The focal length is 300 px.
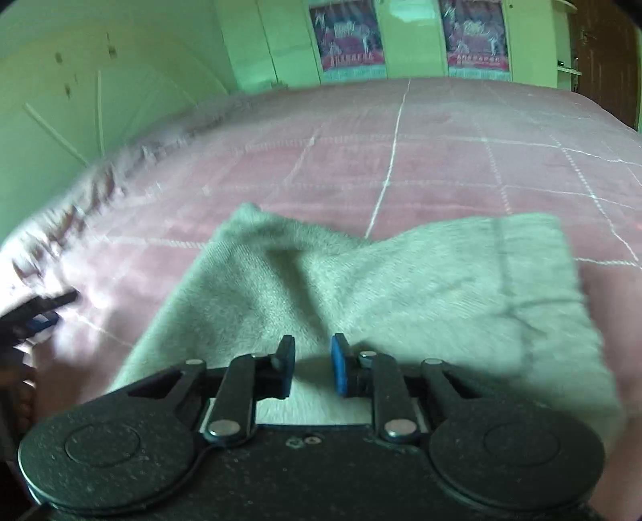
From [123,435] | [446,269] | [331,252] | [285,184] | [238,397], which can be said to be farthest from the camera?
[285,184]

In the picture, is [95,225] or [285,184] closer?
[285,184]

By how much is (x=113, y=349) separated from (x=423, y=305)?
0.290 m

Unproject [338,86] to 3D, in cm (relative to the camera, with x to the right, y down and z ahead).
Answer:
(9.3, -74.7, 102.9)

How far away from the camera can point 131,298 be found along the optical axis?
0.312 metres

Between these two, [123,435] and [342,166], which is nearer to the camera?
[123,435]

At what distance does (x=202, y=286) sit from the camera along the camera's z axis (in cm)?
20.6

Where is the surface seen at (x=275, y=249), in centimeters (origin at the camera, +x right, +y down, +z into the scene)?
(-2.9, -1.9, 22.3)

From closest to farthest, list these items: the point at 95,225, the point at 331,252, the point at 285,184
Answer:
the point at 331,252
the point at 285,184
the point at 95,225

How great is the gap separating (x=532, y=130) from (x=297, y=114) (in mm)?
604

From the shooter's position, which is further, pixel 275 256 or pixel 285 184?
pixel 285 184

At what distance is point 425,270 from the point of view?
0.533 ft

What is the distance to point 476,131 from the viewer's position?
47.6cm

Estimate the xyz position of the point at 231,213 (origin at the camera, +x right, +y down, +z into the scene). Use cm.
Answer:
(-11.7, -8.6, 40.8)

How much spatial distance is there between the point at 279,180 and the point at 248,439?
43.7 centimetres

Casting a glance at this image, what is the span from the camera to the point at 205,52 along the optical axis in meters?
1.334

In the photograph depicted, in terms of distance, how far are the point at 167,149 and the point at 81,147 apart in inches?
17.42

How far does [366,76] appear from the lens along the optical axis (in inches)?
59.40

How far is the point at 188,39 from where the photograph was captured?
1181 mm

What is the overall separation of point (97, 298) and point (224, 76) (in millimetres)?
1792

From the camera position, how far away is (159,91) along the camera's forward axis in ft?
3.611

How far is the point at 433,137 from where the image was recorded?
47.3cm

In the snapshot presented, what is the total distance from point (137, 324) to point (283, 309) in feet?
0.632
